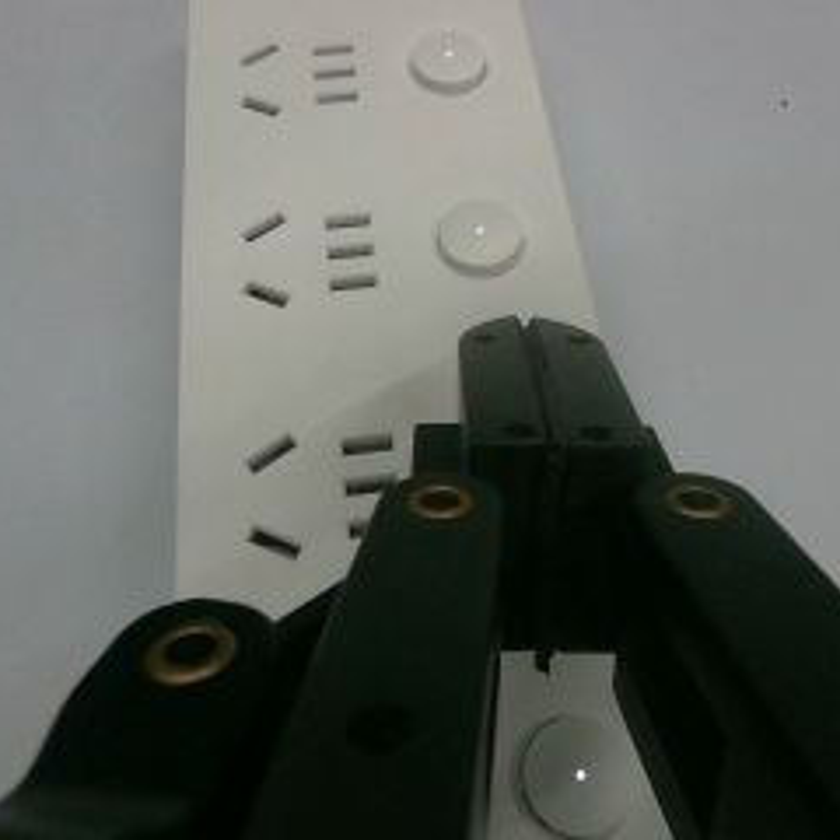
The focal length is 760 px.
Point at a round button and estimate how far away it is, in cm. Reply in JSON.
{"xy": [449, 61], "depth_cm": 15.2}
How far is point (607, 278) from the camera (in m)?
0.171
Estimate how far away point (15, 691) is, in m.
0.130
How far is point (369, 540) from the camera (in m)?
0.071
